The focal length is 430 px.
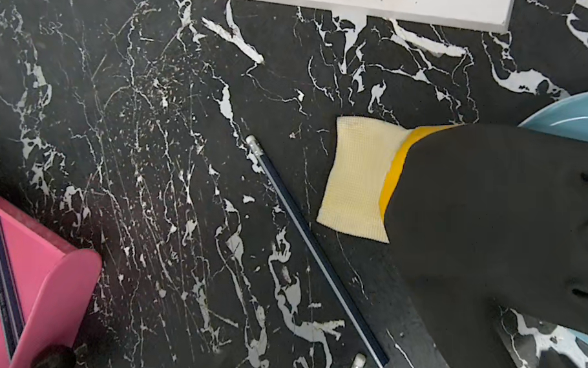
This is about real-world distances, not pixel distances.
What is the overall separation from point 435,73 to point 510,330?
6.39 inches

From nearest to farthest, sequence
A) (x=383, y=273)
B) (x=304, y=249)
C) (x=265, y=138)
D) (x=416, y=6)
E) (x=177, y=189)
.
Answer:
1. (x=416, y=6)
2. (x=383, y=273)
3. (x=304, y=249)
4. (x=265, y=138)
5. (x=177, y=189)

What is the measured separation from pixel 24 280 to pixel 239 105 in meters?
0.266

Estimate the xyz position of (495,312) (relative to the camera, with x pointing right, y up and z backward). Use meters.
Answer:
(0.125, -0.075, -0.259)

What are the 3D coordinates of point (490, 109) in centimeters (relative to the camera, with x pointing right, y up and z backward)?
(12.9, 4.5, -26.4)

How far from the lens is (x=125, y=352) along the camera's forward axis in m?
0.424

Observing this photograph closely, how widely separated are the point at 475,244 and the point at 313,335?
140 millimetres

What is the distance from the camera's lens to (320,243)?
0.329 m

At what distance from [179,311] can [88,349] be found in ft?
0.350

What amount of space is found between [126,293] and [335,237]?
20.6cm

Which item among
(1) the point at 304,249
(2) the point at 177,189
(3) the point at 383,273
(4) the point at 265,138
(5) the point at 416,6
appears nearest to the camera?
(5) the point at 416,6

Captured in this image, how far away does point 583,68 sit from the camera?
23.4 cm

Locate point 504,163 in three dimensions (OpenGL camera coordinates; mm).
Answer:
(121, 10, -233)

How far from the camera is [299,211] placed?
0.336 metres

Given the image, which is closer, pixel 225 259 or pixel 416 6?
pixel 416 6

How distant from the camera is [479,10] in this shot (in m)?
0.255

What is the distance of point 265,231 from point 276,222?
11 mm

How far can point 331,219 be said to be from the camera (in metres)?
0.313

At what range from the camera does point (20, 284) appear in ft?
1.589

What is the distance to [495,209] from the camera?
0.777ft

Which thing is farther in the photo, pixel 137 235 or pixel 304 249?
pixel 137 235

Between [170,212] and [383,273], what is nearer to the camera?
[383,273]

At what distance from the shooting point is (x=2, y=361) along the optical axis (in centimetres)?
48.8
